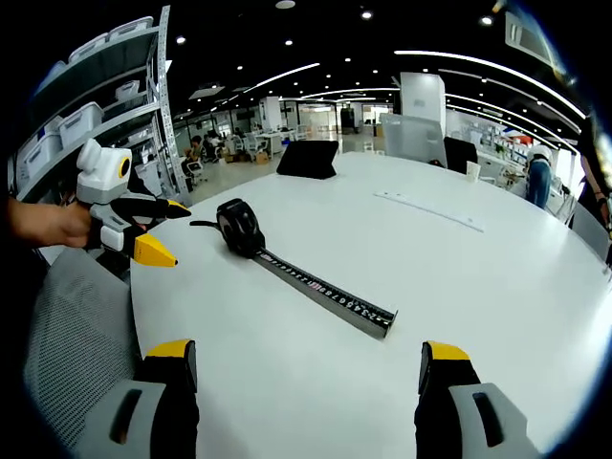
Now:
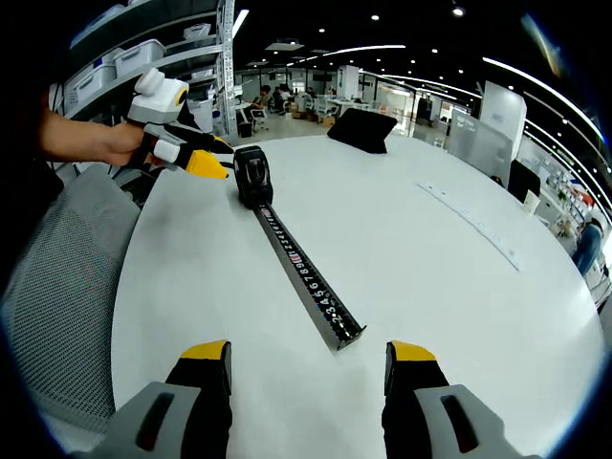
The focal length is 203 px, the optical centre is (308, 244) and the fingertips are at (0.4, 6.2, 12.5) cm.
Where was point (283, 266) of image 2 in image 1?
[307, 295]
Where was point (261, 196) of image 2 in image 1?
[256, 244]
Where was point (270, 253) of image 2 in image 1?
[288, 289]
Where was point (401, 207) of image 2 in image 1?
[371, 218]
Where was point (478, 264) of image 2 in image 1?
[450, 240]
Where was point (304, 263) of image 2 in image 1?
[325, 287]
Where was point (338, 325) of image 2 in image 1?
[376, 320]
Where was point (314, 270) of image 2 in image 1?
[335, 289]
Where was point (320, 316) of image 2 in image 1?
[360, 320]
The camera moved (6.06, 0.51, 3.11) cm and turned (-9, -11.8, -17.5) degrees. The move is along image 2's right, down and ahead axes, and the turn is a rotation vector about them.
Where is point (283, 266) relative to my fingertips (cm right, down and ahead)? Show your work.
Same point in image 1: (307, 295)
Lens distortion: small
With the camera's turn undone = (307, 295) rotated by (9, 11.8, 17.5) degrees = (338, 267)
Parallax in x = 338 − 283 = 55 px
Pixels from centre = 338 − 308 = 30 px
Depth = (focal length × move right − pixels from centre × move ahead) ÷ parallax = (203 × 6.06 − 30 × 3.11) ÷ 55 = (1230.18 − 93.3) ÷ 55 = 1136.88 ÷ 55 = 20.7 cm
Right of the camera = (x − centre x) × depth ÷ focal length = (283 − 308) × 20.7 ÷ 203 = -2.5 cm
Down from the camera = (y − centre y) × depth ÷ focal length = (266 − 244) × 20.7 ÷ 203 = 2.2 cm
From the fingertips = (right, down, depth) − fingertips = (-2.5, 2.2, 20.7) − (0.4, 6.2, 12.5) = (-2.9, -4.0, 8.2) cm
Would closing now pinch that exact spot? no
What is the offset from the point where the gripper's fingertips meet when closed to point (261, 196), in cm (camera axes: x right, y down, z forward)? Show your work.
Same point in image 1: (256, 244)
Lens distortion: small
With the camera's turn undone = (256, 244) rotated by (9, 11.8, 17.5) degrees = (305, 203)
Parallax in x = 305 − 261 = 44 px
Pixels from centre = 305 − 308 = -3 px
Depth = (focal length × move right − pixels from centre × move ahead) ÷ parallax = (203 × 6.06 − (-3) × 3.11) ÷ 44 = (1230.18 − (-9.33)) ÷ 44 = 1239.51 ÷ 44 = 28.2 cm
Right of the camera ≈ -6.8 cm
Down from the camera ≈ -6.9 cm
From the fingertips = (right, down, depth) − fingertips = (-6.8, -6.9, 28.2) − (0.4, 6.2, 12.5) = (-7.2, -13.1, 15.7) cm
Would closing now pinch that exact spot? no
